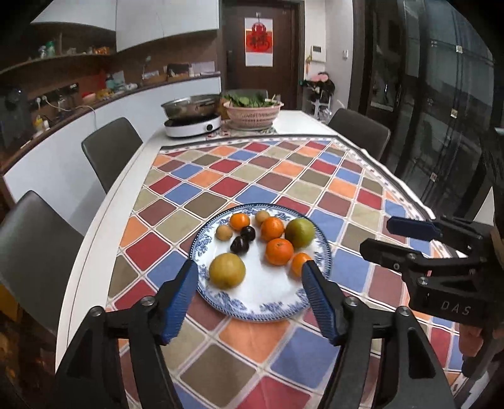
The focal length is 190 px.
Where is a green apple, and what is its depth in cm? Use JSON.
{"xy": [299, 233], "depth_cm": 27.9}
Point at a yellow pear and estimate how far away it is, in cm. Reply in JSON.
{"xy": [227, 271], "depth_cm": 23.2}
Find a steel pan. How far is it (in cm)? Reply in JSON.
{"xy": [191, 108], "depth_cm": 63.7}
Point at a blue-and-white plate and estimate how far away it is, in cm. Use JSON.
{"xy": [252, 305], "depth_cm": 22.9}
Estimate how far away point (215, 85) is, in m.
1.545
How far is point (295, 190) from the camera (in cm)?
42.8
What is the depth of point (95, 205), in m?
0.925
